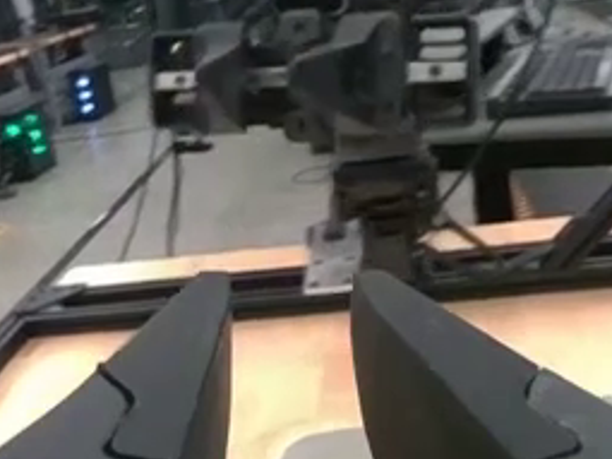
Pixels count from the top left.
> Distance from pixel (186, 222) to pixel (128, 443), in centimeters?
about 337.9 cm
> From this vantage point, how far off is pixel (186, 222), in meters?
about 3.399 m
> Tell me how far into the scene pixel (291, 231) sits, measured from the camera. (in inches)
about 121.7 in
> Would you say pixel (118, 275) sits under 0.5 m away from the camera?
no
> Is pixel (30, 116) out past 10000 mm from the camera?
no
